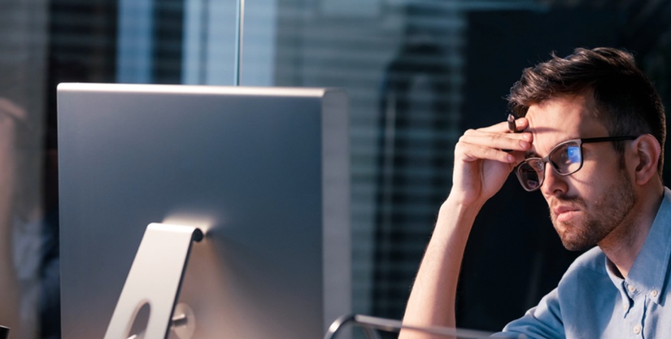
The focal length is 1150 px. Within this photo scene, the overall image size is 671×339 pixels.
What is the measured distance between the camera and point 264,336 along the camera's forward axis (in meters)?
1.38

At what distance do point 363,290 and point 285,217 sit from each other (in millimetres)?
2772

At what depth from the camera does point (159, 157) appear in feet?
4.72

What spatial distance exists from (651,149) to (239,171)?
0.81 meters

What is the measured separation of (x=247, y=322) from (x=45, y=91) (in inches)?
74.7

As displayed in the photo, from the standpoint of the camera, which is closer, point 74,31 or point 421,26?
point 74,31

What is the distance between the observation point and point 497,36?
3687 millimetres

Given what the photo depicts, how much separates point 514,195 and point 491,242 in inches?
7.2

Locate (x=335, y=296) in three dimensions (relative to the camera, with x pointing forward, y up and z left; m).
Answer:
(1.32, -0.15, 0.00)

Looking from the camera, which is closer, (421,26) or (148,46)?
(148,46)

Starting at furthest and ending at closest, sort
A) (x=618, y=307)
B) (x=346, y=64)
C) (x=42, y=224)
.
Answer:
1. (x=346, y=64)
2. (x=42, y=224)
3. (x=618, y=307)

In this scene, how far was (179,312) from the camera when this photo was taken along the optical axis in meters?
1.47

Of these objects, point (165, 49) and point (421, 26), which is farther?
point (421, 26)

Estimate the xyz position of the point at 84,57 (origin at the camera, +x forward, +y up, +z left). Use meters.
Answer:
(3.26, 0.32, 0.72)

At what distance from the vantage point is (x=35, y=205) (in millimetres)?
3076

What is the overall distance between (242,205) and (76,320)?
371mm

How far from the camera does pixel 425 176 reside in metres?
4.14

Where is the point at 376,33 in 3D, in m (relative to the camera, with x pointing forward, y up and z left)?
(4.07, 0.48, -0.14)

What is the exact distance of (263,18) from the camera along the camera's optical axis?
389 cm

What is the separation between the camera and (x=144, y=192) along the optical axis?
1.47 m

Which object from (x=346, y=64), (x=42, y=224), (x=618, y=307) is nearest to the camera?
(x=618, y=307)

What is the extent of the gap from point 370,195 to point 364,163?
11 cm

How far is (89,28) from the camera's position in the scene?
3282mm
